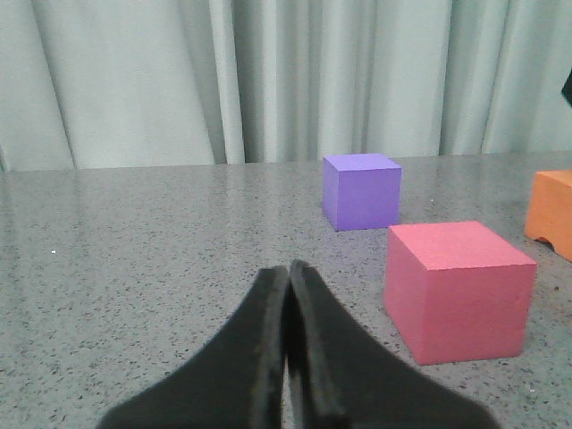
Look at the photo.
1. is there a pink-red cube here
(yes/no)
yes
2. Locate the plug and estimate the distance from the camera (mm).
No plug in view, so I can't say.
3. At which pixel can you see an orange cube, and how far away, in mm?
(x=551, y=212), 368 mm
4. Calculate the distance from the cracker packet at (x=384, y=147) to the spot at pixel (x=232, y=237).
I can't spot any cracker packet.
